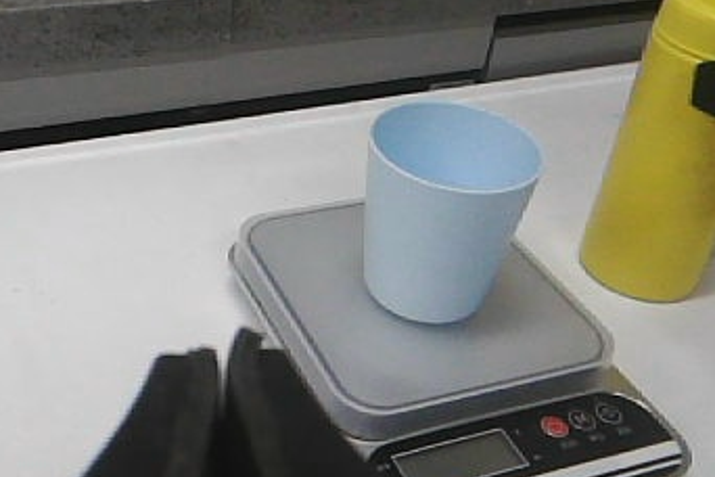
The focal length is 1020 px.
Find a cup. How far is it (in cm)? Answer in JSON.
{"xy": [452, 243], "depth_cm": 43.8}
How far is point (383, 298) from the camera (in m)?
0.477
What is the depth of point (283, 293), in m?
0.486
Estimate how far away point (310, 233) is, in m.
0.529
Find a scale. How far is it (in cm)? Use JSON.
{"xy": [498, 417], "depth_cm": 45.0}
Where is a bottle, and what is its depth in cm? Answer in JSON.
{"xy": [680, 160], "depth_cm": 50.5}
